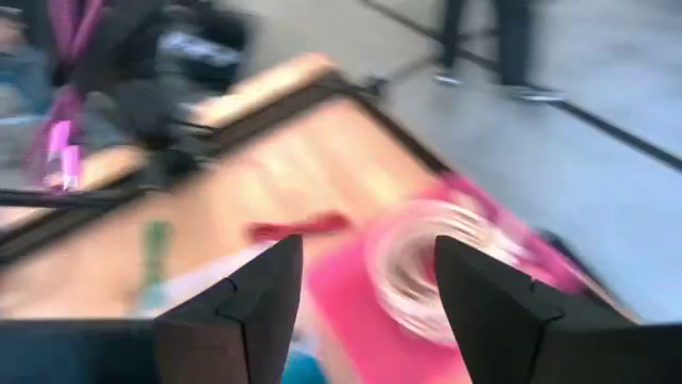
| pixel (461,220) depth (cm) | 41.6 |
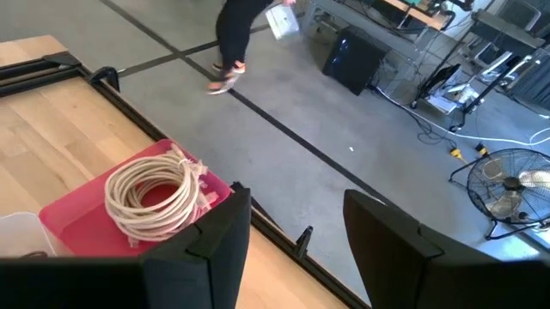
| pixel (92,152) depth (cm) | 58.4 |
